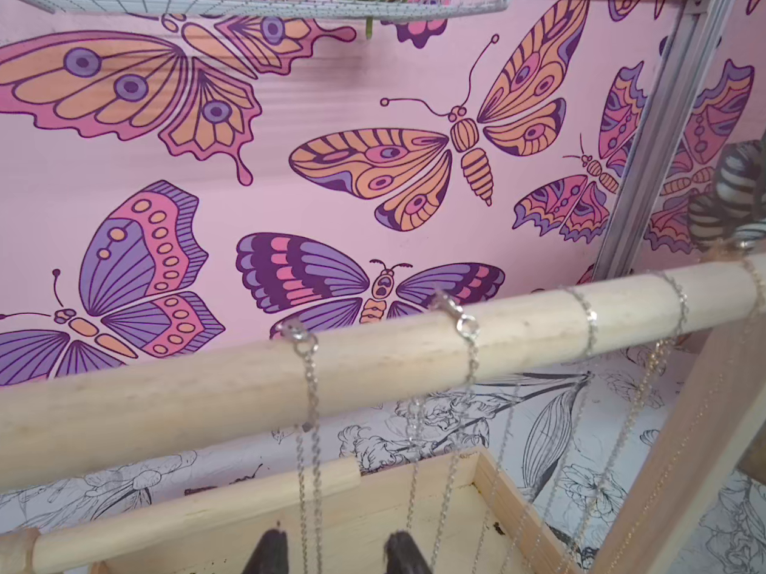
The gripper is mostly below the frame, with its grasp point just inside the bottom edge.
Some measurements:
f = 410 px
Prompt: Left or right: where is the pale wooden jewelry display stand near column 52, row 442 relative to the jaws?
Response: The pale wooden jewelry display stand near column 52, row 442? left.

